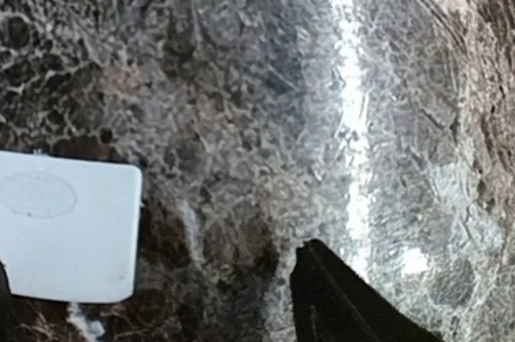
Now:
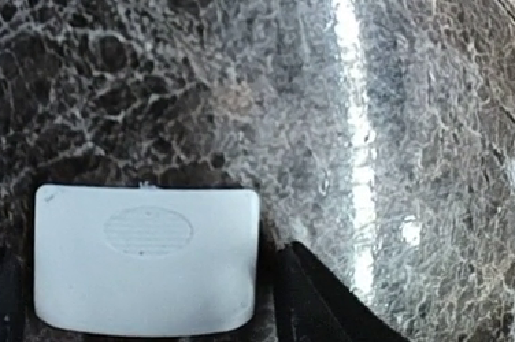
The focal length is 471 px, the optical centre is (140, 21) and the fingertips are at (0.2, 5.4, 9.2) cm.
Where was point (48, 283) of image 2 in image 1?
out of view
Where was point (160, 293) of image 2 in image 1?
[44, 254]
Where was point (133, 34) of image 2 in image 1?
[36, 16]
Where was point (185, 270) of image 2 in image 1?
[66, 234]
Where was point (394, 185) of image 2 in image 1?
[291, 179]
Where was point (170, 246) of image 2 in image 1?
[55, 211]
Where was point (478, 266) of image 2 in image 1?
[395, 275]
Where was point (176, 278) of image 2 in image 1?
[57, 241]
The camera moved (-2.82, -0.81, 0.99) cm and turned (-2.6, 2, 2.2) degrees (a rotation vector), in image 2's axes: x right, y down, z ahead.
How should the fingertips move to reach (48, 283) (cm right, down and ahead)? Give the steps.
Same point in image 1: out of view, so can't triangulate
Estimated depth ≈ 8.9 cm
Right of the camera ≈ -2.0 cm
Down from the camera ≈ 5.7 cm
From the fingertips = (right, down, depth) - fingertips = (-2.0, 5.7, 8.9) - (0.2, 5.4, 9.2) = (-2.2, 0.3, -0.3) cm
Between the fingers? maybe
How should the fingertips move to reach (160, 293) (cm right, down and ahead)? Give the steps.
Same point in image 1: (44, 254)
Lens distortion: too large to triangulate
Estimated depth ≈ 8.9 cm
Right of the camera ≈ 0.4 cm
Down from the camera ≈ 5.8 cm
From the fingertips = (right, down, depth) - fingertips = (0.4, 5.8, 8.9) - (0.2, 5.4, 9.2) = (0.2, 0.4, -0.3) cm
Between the fingers? yes
